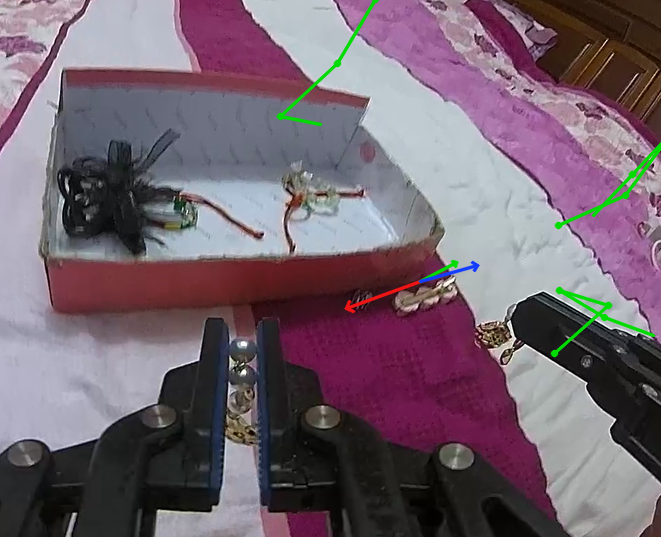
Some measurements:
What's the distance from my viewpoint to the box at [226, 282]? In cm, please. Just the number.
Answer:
23.5
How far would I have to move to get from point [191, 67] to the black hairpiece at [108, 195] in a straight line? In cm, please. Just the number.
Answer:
34.7
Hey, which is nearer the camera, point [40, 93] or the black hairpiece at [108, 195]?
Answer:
black hairpiece at [108, 195]
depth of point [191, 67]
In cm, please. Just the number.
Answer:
49.9
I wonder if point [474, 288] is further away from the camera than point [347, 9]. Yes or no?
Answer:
No
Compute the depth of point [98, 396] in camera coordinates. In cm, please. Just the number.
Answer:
18.5
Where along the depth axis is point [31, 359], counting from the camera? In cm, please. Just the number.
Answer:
18.0
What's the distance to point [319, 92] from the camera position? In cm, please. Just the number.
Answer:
34.6
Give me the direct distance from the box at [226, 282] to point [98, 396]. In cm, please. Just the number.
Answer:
9.5
